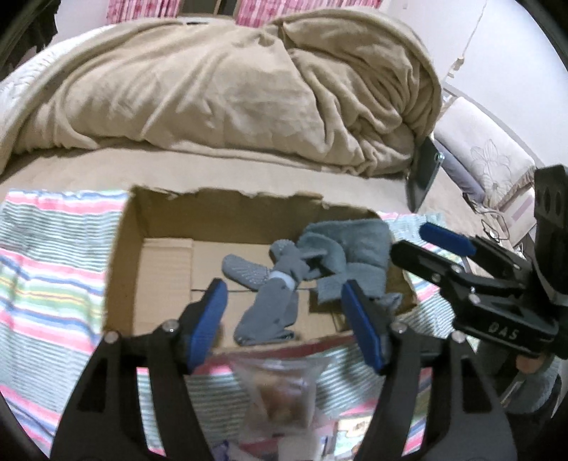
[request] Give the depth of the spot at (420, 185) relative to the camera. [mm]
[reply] 467 mm.
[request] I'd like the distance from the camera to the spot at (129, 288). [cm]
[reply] 14.0 cm.
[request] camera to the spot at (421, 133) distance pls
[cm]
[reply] 48.4 cm.
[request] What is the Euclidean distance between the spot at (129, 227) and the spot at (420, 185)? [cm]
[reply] 58.8 cm.
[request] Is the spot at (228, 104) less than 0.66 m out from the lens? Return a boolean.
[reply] True
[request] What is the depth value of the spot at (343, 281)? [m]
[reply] 0.192 m.
